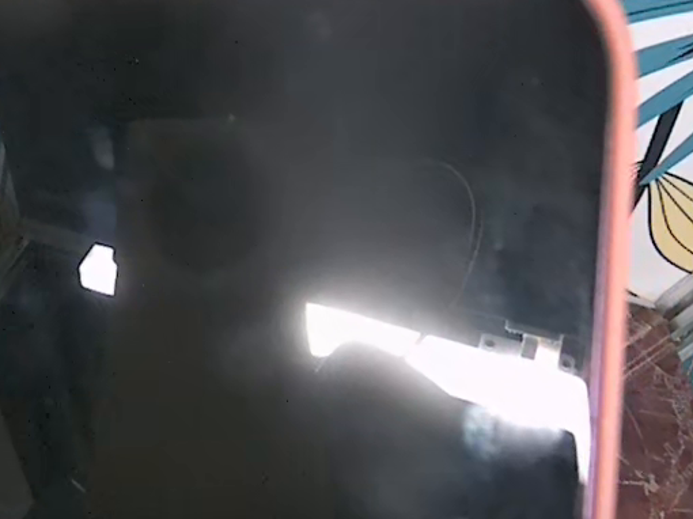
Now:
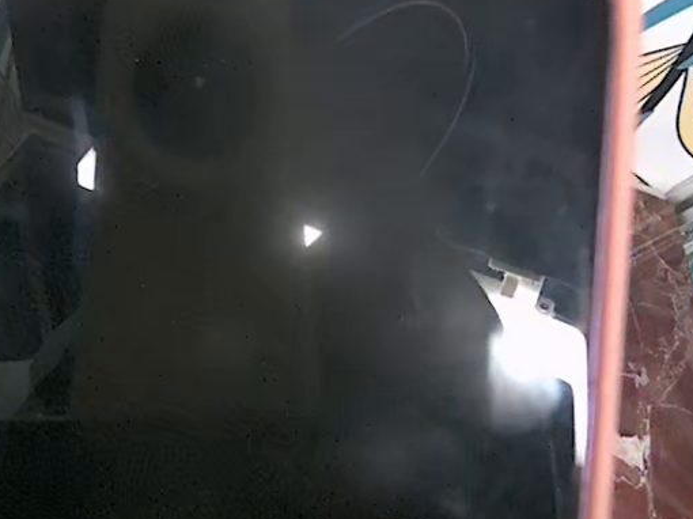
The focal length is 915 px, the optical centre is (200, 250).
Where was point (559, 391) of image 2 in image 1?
moved
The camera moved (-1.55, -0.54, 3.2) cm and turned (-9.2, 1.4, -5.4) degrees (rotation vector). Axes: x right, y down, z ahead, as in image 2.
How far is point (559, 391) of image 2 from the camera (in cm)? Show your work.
Same point in image 1: it moved, so can't triangulate
Estimated depth: about 8.5 cm
